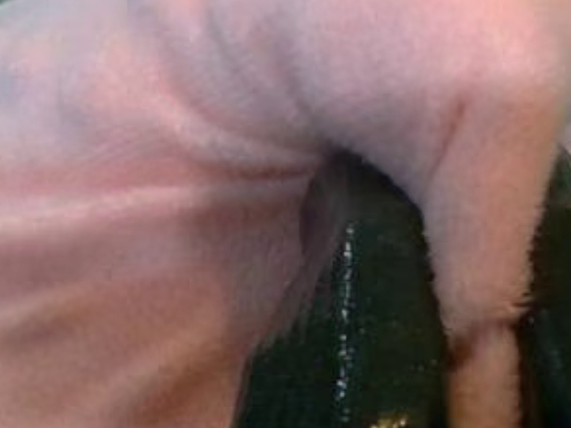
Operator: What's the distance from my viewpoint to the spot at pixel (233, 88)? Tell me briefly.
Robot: The spot at pixel (233, 88) has a depth from the camera of 3.7 in.
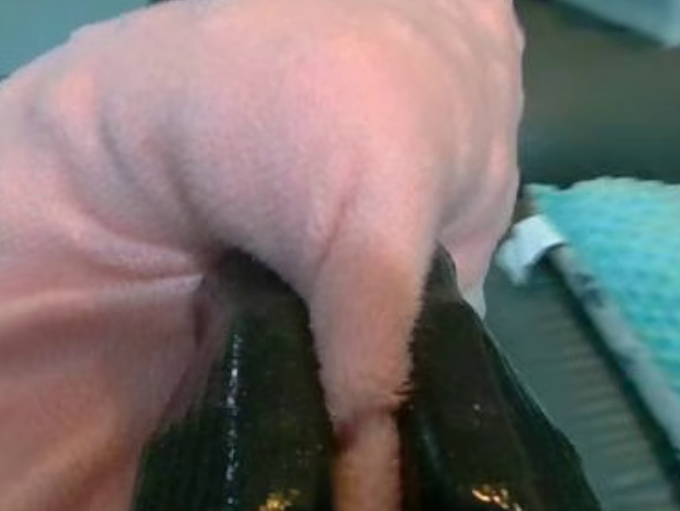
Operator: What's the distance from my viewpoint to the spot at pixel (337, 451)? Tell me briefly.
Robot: The spot at pixel (337, 451) has a depth from the camera of 2.6 in.
